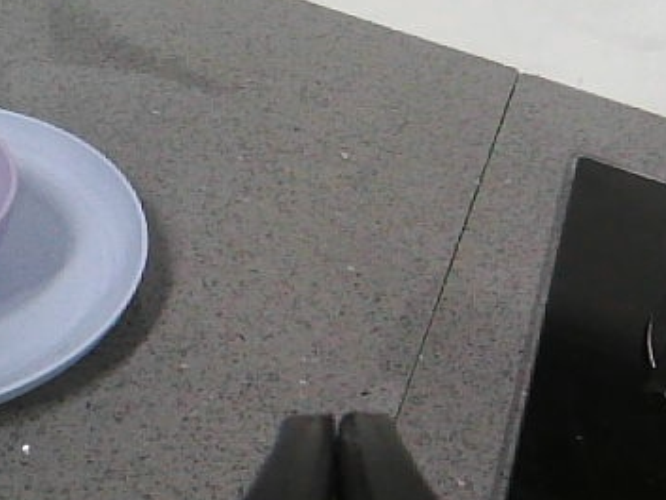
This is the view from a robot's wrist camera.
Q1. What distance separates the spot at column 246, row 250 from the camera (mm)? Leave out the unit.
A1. 525

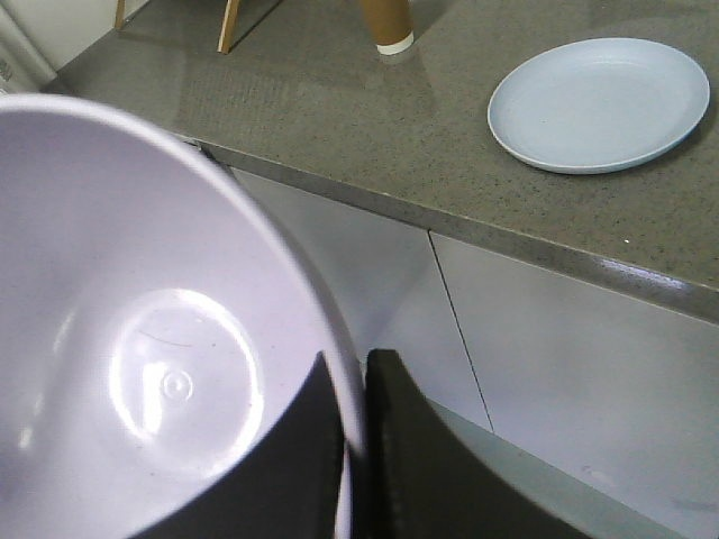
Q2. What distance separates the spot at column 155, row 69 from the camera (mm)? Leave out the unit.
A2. 1082

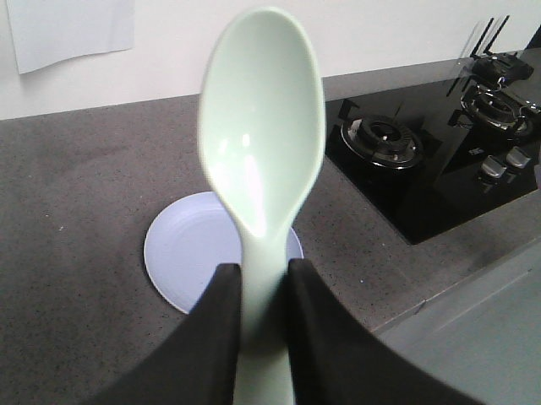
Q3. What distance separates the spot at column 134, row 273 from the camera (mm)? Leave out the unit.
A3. 549

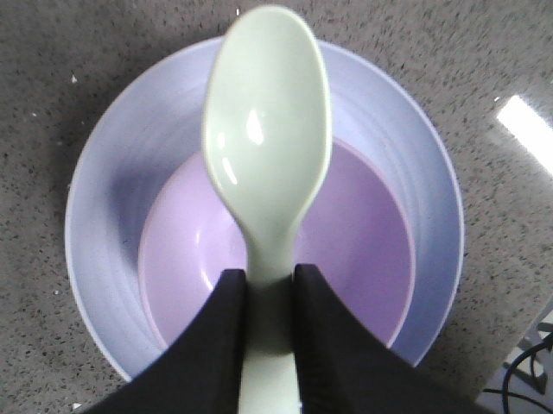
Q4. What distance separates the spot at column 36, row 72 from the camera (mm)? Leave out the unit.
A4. 242

